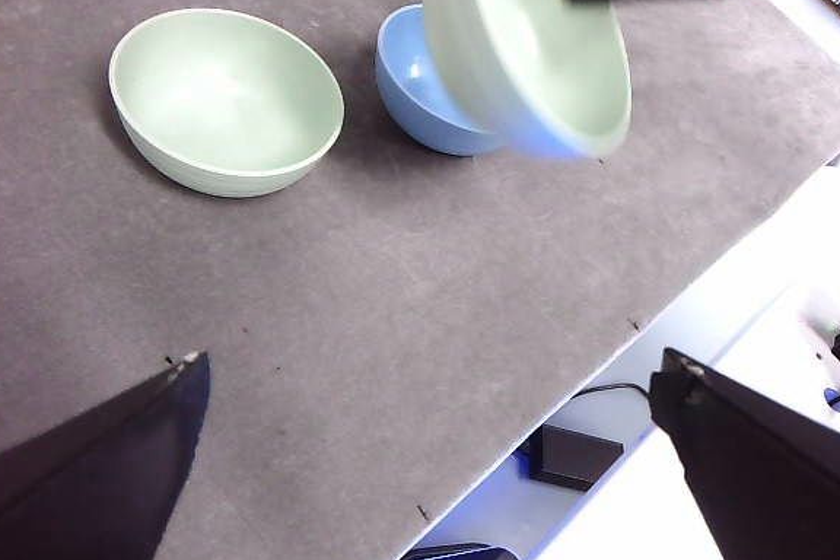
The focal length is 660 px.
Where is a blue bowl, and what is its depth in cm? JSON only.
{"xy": [422, 123], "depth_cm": 47.1}
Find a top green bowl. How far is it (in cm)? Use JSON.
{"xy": [533, 63], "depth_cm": 43.4}
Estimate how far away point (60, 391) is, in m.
0.329
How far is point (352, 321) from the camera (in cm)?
41.0
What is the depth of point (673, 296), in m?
0.528
